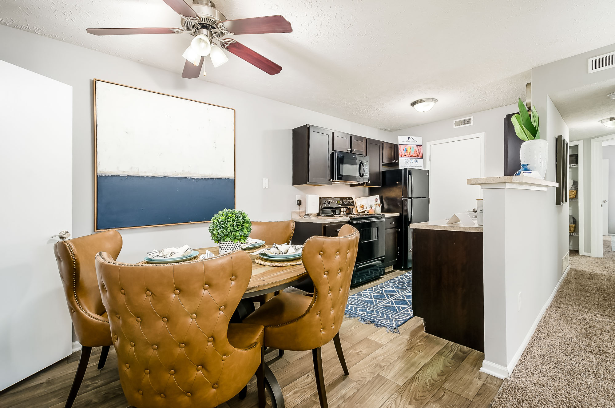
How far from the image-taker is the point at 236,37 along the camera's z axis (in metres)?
2.24

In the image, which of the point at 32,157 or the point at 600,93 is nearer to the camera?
the point at 32,157

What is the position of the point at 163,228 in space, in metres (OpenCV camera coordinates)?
(-1.48, 0.25, 2.76)

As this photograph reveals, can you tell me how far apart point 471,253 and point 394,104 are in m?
2.54

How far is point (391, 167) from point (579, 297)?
10.1 ft

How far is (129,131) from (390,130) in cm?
449

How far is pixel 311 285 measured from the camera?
2.80 metres

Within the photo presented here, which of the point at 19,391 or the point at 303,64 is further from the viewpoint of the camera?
the point at 303,64

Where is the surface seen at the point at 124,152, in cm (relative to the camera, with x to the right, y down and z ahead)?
(-170, -48, 249)

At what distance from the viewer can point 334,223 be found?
345cm

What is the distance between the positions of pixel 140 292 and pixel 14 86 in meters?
1.95

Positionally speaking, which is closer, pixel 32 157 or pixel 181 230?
pixel 32 157

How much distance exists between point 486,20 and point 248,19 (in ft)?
5.87

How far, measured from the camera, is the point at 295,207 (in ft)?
12.8

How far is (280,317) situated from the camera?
1572mm

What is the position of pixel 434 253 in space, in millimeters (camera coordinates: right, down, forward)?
(1074, 421, 2270)

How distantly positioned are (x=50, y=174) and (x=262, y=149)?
208 centimetres

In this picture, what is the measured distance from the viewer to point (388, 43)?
2.32 metres

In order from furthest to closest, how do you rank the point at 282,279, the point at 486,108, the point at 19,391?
1. the point at 486,108
2. the point at 19,391
3. the point at 282,279

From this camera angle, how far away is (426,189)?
189 inches

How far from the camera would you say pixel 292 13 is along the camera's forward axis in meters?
1.94

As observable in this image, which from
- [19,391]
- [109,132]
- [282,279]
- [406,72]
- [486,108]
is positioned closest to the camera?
[282,279]

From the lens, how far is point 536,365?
1837 mm
